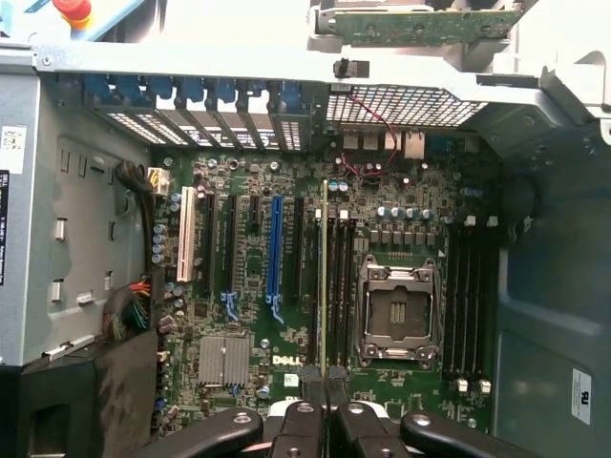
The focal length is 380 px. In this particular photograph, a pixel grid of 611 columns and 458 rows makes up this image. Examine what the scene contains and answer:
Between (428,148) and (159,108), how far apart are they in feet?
0.76

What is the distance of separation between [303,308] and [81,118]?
231mm

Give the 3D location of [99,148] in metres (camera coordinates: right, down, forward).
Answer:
(-0.149, -0.062, 0.271)

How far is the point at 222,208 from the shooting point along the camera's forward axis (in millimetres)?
353

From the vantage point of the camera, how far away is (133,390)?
0.28m

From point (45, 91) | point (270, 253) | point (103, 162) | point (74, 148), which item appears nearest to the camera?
point (45, 91)

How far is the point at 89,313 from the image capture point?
268 mm

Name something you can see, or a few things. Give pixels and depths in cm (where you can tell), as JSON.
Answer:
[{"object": "socket", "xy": [400, 304], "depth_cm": 34.8}, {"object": "ram", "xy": [323, 278]}]

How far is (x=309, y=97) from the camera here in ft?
0.80

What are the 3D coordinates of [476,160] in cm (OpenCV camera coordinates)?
(16.2, -6.8, 35.2)

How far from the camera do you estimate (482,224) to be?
1.132 feet

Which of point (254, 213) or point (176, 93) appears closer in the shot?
point (176, 93)

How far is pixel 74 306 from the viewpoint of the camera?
25.1 cm

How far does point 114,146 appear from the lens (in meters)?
0.29

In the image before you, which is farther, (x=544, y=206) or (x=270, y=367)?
(x=270, y=367)

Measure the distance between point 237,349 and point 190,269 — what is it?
0.09 meters

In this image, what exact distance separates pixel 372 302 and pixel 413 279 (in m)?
0.04

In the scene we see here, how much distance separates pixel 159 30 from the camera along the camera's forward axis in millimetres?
374
